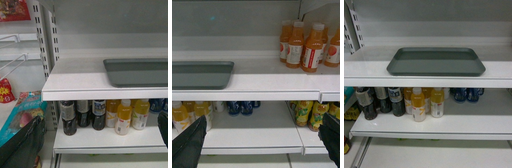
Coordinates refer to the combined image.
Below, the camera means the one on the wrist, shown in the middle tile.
<question>need distance the spot at pixel (283, 160) to the orange juice bottles seen at (313, 44)</question>
<answer>674 millimeters</answer>
<question>What's the range from the camera to the orange juice bottles seen at (313, 44)?</question>
<answer>580 millimeters</answer>
<question>Work out whether the spot at pixel (311, 132) or the spot at pixel (283, 160) is the more distant one.</question>
<answer>The spot at pixel (283, 160)</answer>
<question>Estimate the camera's range to the spot at pixel (325, 140).</question>
<answer>94 millimeters</answer>
<question>distance camera the spot at pixel (188, 143)</question>
<answer>72 millimeters</answer>
<question>Need depth of the spot at pixel (294, 104) from the camera.</question>
<answer>823 millimeters</answer>
<question>Let me know the depth of the spot at pixel (181, 109).</question>
<answer>598 millimeters</answer>
<question>Tell me the distance from the viewpoint to the spot at pixel (298, 162).</question>
<answer>818 millimeters</answer>
